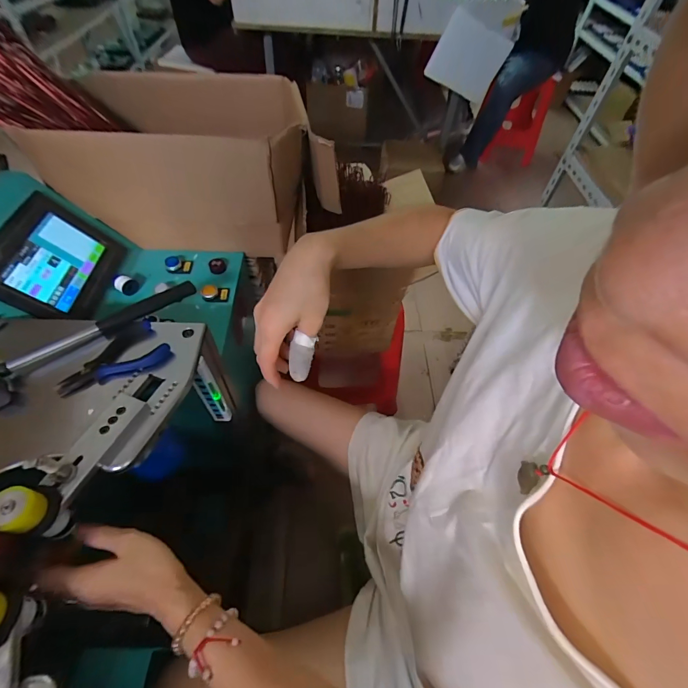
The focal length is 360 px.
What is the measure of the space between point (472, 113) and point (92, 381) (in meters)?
2.413

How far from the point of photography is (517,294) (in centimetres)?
27.9

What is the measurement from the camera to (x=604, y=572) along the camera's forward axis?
16.1 cm

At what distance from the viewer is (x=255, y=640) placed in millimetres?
321

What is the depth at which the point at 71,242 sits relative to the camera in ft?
1.904

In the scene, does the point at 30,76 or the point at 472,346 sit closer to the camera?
the point at 472,346

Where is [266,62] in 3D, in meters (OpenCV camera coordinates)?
(-0.458, -1.660, 2.111)

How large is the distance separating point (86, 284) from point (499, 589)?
68.2 cm

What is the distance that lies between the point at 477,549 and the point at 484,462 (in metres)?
0.062

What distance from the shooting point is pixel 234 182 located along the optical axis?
58.8 centimetres

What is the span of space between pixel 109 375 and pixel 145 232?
1.091 ft

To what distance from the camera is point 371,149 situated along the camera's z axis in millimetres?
2143

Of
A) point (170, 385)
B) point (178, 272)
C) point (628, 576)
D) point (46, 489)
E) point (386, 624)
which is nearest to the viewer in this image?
point (628, 576)

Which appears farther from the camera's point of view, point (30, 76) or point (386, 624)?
point (30, 76)

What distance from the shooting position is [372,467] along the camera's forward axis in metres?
0.614

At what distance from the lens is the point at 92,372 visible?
0.419 metres

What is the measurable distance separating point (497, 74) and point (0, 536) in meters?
2.522

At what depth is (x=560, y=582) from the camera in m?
0.172

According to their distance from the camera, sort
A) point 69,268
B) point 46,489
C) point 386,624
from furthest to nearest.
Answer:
point 69,268, point 386,624, point 46,489

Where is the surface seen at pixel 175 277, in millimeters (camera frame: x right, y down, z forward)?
(-308, -122, 656)

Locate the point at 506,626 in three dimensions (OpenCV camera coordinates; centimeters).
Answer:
(9.6, 16.7, 21.2)

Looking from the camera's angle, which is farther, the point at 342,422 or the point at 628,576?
the point at 342,422

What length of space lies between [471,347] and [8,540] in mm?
435
